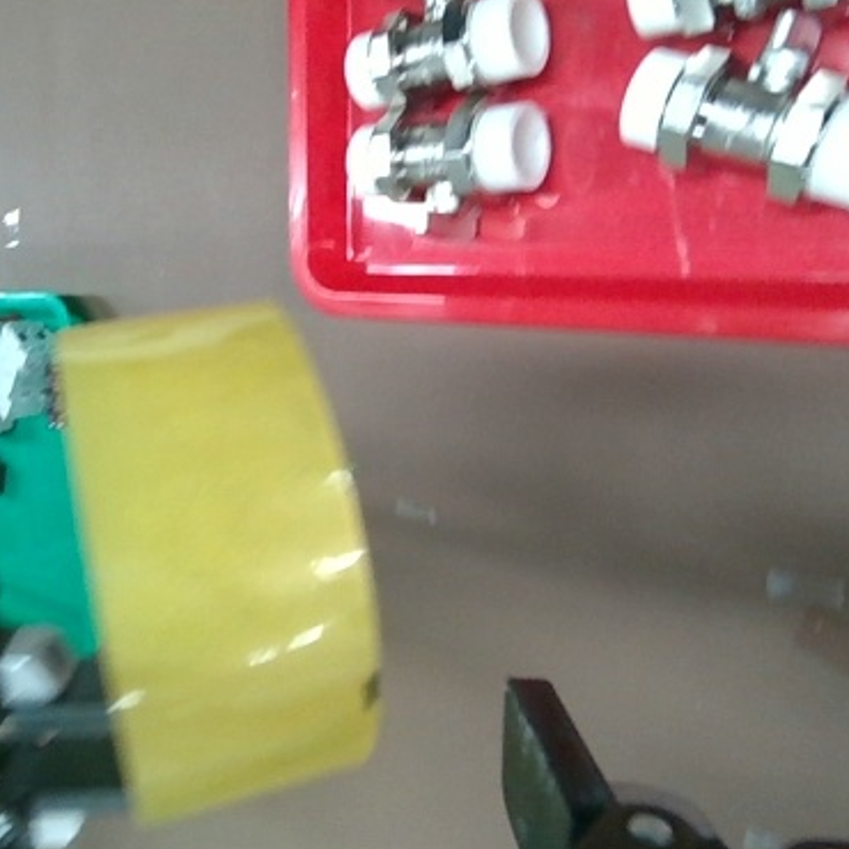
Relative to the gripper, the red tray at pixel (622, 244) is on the right.
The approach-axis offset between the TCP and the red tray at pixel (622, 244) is 11 in.
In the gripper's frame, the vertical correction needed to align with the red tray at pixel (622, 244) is 4 in up.
